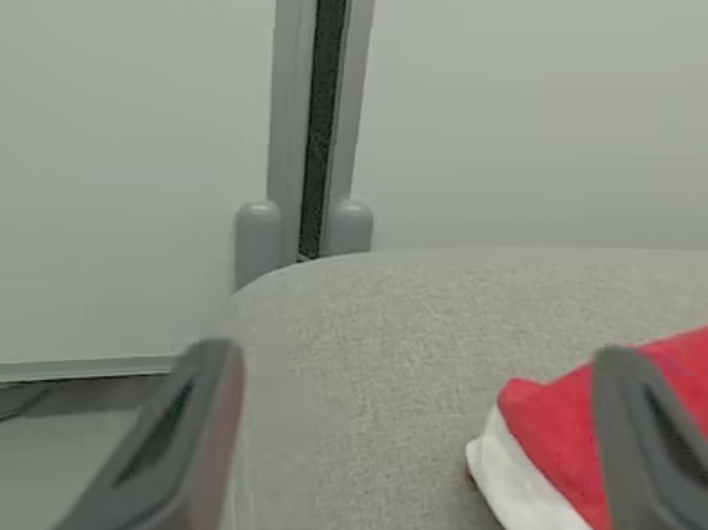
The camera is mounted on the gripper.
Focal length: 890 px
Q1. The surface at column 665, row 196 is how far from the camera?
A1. 0.824 m

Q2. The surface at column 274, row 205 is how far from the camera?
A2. 0.760 m

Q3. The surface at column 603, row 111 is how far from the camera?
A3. 0.767 m

